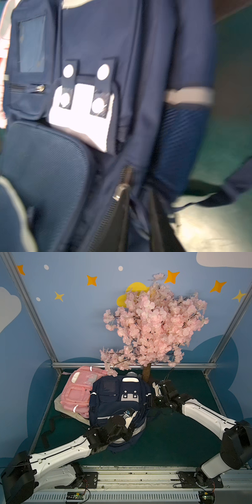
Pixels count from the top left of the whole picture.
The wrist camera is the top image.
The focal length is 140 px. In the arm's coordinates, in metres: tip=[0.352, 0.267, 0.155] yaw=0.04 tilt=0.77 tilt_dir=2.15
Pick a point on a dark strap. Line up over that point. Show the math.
Dark strap: at (243, 181)
Spot straight below the gripper: (149, 192)
Error right in the picture: about 0.086 m
Error up in the picture: about -0.003 m
Picture right, in the arm's axes = (cos(yaw), sin(yaw)) = (cos(0.04), sin(0.04)) = (0.999, 0.040)
Picture up, in the arm's axes = (-sin(yaw), cos(yaw)) = (-0.040, 0.999)
Move = error right * picture right + error up * picture up = 0.086 * (0.999, 0.040) + (-0.003) * (-0.040, 0.999) = (0.086, 0.000) m
New position = tip + move = (0.352, 0.267) + (0.086, 0.000) = (0.438, 0.267) m
Distance to move = sqrt(0.086^2 + 0.000^2) = 0.086 m
Already lined up (within 0.02 m)? 0.086 >= 0.02, so no
